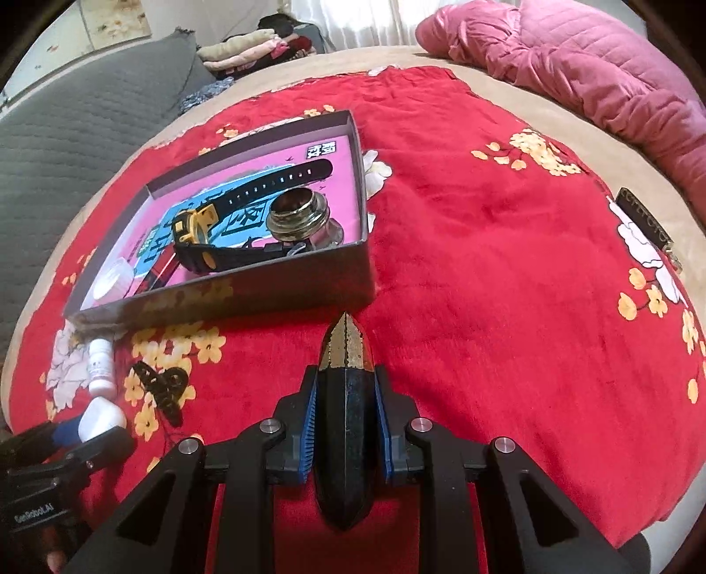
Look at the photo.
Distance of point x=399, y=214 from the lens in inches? 6.8
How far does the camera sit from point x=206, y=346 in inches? 5.8
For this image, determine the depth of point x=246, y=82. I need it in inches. 35.1
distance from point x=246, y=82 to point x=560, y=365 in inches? 56.6
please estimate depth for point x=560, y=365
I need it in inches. 3.9
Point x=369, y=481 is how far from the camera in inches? 3.3
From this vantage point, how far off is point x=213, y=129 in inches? 15.6
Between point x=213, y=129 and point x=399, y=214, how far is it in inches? 18.0
